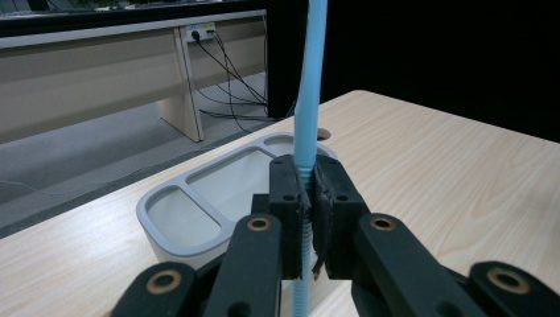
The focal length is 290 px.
What's the depth of the point at (x=85, y=75) in this frame in metres?
Answer:
1.307 m.
What's the depth of the point at (x=114, y=198) in this frame in metres?
Answer:
0.373 m.
What's the depth of the point at (x=68, y=268) in this frame in metres?
Answer:
0.284 m.
What's the depth of the point at (x=91, y=271) in this frame in metres?
Answer:
0.280 m.
What's the depth of the point at (x=362, y=299) in this frame in metres?
Answer:
0.070 m.
What's the depth of the point at (x=229, y=161) in this frame in metres?
Answer:
0.244 m.
